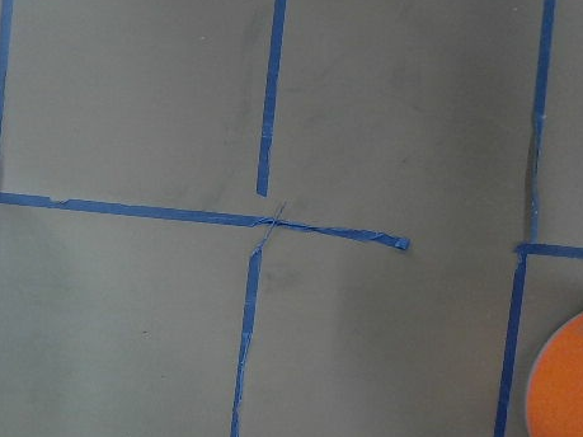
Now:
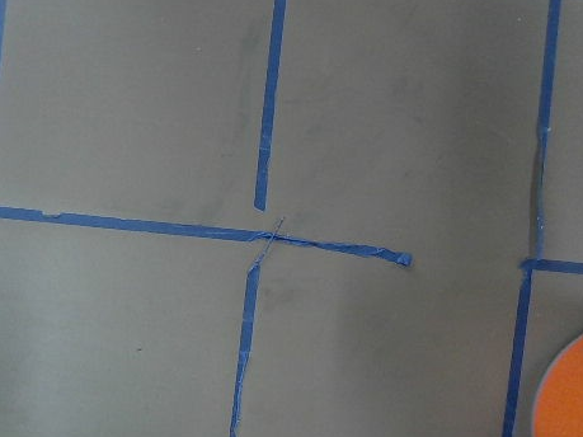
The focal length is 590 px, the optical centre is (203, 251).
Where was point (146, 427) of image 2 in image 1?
[152, 407]
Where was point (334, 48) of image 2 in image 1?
[334, 38]
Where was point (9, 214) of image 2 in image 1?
[18, 200]
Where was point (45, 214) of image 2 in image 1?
[53, 200]
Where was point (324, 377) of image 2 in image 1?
[324, 359]
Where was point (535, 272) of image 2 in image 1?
[529, 256]
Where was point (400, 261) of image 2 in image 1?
[398, 245]
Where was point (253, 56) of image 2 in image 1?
[255, 46]
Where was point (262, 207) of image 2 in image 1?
[264, 193]
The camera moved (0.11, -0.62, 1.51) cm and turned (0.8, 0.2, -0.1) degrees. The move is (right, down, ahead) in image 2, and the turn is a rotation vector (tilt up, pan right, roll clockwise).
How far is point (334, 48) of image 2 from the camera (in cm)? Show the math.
Match in image 1: (334, 38)
Lens distortion: small
With the camera's turn undone = (334, 38) rotated by (-0.8, -0.2, 0.1) degrees = (332, 48)
Shift in x = 332 - 334 = -2 px, too small to triangulate
Depth by eye ≈ 50.8 cm
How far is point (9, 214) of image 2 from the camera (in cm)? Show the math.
Match in image 1: (18, 200)
Lens distortion: small
With the camera's turn undone = (18, 200) rotated by (-0.8, -0.2, 0.1) degrees = (16, 208)
Shift in x = 16 - 9 = 7 px, too small to triangulate
Depth by eye ≈ 51.9 cm
